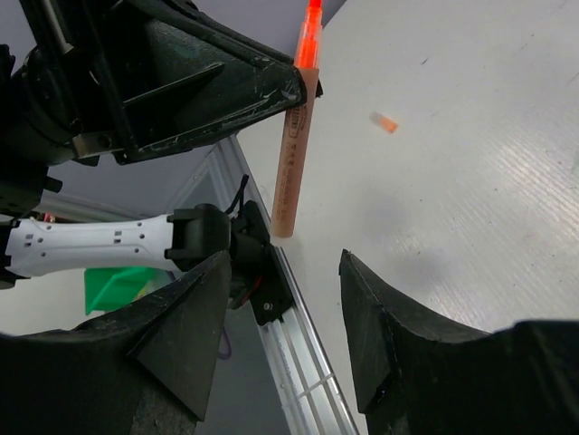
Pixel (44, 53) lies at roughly 6.0 inches from the camera.
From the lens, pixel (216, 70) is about 5.7 inches away.
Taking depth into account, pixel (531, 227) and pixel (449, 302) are 4.0 inches apart.
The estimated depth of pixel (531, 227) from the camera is 12.5 inches.
